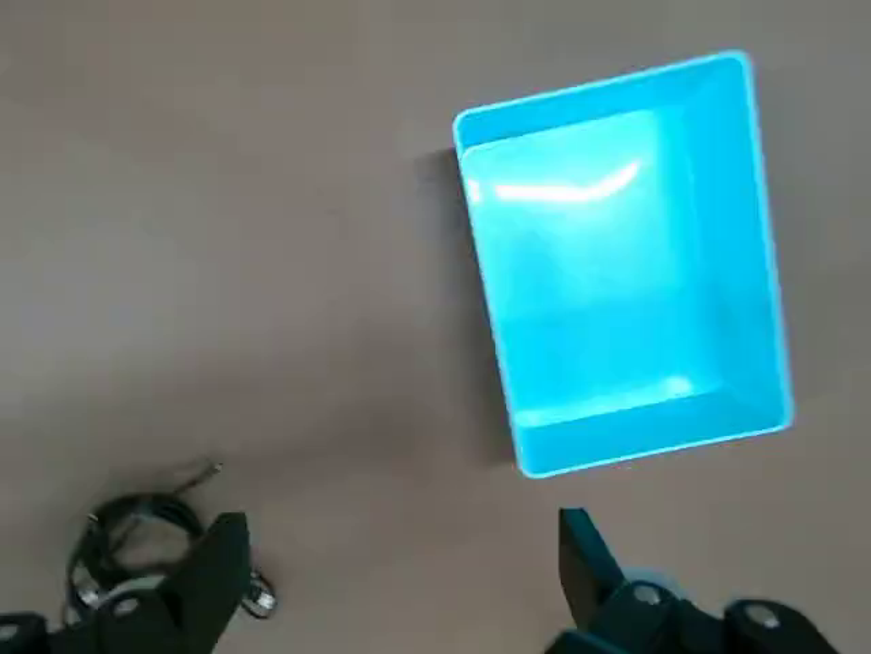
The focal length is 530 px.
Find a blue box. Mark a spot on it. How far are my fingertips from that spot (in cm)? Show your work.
Where the fingertips would meet: at (408, 514), depth ≈ 15.6 cm
Blue box: at (629, 259), depth ≈ 53.9 cm
Ahead = object depth - fingertip depth = 53.9 - 15.6 = 38.3 cm
Right of the fingertips ≈ 20.5 cm
Down from the fingertips ≈ -12.6 cm
Straight-line distance = √(ahead² + right² + down²) = √(38.3² + 20.5² + (-12.6)²) = 45.2 cm
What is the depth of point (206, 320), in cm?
55.5
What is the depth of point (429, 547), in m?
0.587
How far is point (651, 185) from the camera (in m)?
0.528
